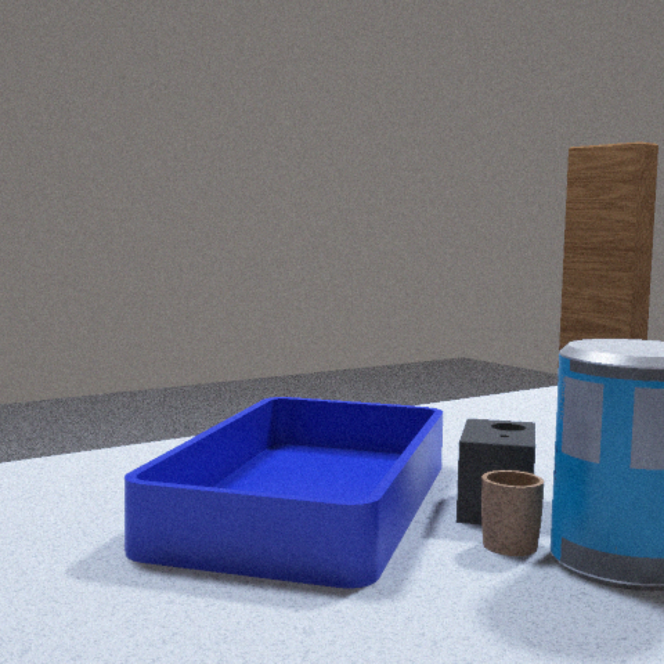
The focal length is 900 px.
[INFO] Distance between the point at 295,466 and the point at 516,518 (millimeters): 187 mm
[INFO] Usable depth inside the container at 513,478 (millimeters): 35 mm
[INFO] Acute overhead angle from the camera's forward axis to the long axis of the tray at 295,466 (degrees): 15°
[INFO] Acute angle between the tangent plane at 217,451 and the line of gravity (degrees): 0°
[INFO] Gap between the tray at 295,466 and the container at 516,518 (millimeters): 41 mm
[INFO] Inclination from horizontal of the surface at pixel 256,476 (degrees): 0°
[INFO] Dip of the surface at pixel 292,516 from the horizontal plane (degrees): 90°
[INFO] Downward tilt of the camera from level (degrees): 7°
